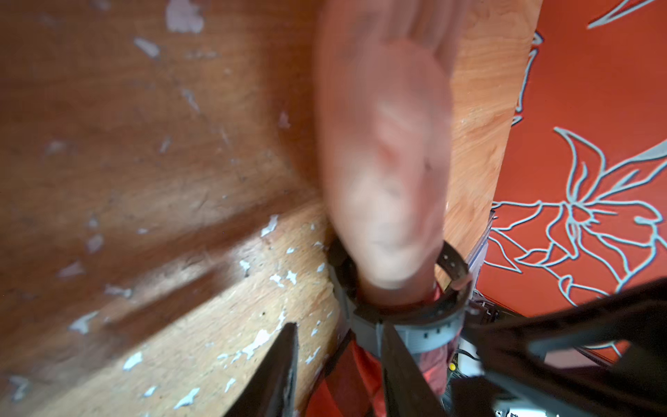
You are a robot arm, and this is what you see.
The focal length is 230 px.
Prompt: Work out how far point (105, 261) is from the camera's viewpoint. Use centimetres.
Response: 7.0 centimetres or so.

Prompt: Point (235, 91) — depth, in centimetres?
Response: It's roughly 8.3 centimetres from the lens.

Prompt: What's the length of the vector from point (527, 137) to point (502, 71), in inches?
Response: That's roughly 10.9 inches.

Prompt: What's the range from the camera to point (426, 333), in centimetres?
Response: Its depth is about 10.9 centimetres.

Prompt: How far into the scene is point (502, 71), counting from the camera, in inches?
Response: The depth is 12.4 inches.

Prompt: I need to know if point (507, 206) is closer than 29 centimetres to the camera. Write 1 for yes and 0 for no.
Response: 0

